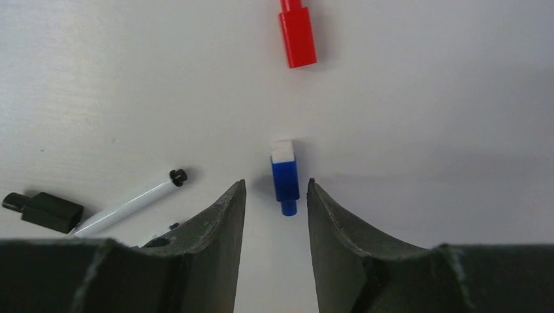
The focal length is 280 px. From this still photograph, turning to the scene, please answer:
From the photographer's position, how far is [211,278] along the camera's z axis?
71mm

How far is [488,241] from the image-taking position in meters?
0.182

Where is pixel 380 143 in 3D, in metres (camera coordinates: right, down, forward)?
(0.055, -0.007, 0.152)

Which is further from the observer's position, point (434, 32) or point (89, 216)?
point (89, 216)

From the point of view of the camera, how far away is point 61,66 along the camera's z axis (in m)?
0.129

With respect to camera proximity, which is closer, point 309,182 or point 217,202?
point 217,202

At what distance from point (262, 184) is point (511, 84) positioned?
0.462ft

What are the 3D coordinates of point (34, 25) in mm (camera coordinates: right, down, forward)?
(-108, -58, 123)

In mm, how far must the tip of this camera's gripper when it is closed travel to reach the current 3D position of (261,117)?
38

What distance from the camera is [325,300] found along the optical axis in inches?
3.59

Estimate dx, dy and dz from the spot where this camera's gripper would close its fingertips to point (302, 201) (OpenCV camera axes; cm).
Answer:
(1.5, 0.9, 1.4)

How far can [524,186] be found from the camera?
168mm

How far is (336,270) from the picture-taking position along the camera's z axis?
75mm

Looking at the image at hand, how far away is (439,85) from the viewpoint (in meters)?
0.142

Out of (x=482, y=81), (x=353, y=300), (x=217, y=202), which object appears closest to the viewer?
(x=353, y=300)

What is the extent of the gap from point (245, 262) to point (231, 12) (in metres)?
0.141

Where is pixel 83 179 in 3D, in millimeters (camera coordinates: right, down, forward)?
(-106, 13, 151)

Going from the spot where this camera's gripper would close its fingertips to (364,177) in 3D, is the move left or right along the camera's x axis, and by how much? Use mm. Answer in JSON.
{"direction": "right", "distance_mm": 50}

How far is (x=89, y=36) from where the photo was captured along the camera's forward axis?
126mm

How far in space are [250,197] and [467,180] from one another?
12.7cm

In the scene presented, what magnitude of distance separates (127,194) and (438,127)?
174 millimetres

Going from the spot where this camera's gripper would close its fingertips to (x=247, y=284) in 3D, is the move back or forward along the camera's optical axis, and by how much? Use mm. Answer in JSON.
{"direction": "forward", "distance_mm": 34}

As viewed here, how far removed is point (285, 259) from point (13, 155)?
0.159 m

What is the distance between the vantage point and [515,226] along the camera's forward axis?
179 mm

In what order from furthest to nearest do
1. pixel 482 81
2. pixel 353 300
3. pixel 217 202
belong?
pixel 482 81 → pixel 217 202 → pixel 353 300

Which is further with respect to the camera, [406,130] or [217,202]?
[406,130]

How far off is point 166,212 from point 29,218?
68 millimetres
